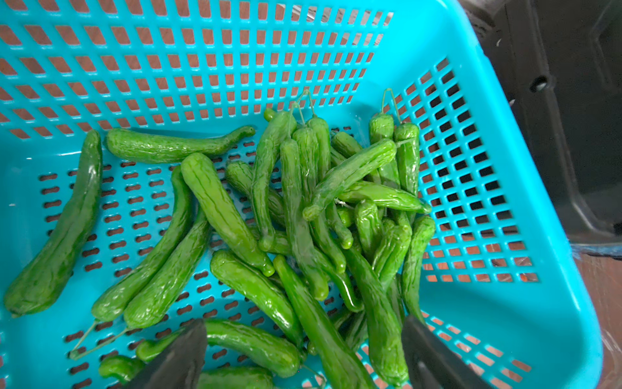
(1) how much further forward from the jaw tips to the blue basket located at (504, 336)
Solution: 3 cm.
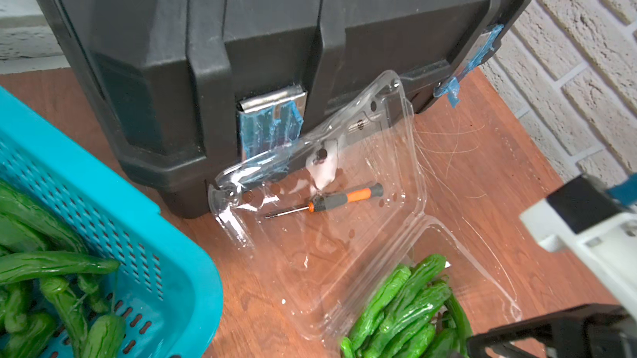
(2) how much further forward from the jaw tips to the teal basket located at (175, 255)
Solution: 5 cm.
